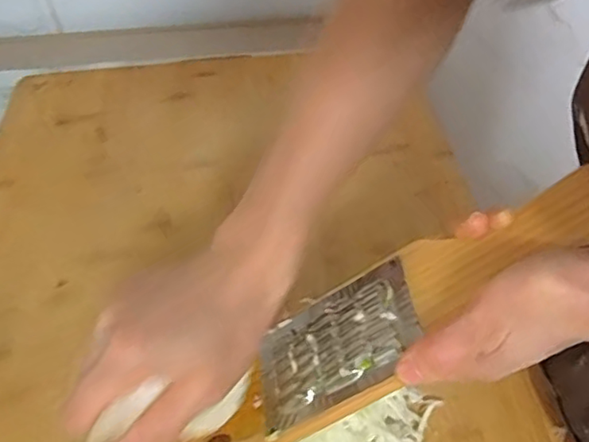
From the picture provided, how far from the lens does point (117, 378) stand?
0.271 m

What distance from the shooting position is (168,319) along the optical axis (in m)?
0.279

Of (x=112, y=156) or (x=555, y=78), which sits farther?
(x=555, y=78)

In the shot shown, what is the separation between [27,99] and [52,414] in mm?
376

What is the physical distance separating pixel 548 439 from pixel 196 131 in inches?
16.16

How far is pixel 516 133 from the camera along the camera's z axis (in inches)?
30.40

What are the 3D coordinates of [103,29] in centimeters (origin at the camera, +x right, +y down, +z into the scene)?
(-24.8, -25.2, 79.0)

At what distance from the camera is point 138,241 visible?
1.669 feet

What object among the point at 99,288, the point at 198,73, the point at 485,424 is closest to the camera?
the point at 485,424

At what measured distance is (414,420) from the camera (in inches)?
14.93

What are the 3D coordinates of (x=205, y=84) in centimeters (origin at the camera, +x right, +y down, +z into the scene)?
(-9.6, -14.9, 65.4)

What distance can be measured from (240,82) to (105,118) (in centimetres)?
14.4

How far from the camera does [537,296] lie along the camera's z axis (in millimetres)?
246

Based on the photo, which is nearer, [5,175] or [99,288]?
[99,288]

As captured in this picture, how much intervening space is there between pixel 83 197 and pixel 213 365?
0.316 m

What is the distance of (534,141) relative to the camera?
30.24 inches

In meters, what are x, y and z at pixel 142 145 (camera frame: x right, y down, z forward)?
(-0.147, -0.075, 0.591)

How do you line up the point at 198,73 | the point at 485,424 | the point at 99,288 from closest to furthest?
the point at 485,424 → the point at 99,288 → the point at 198,73

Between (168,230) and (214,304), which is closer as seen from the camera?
(214,304)

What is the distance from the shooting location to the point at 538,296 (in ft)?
0.807

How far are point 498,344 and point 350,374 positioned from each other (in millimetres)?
83

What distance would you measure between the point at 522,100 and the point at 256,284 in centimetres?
59.2

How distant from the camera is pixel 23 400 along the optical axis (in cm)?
41.2
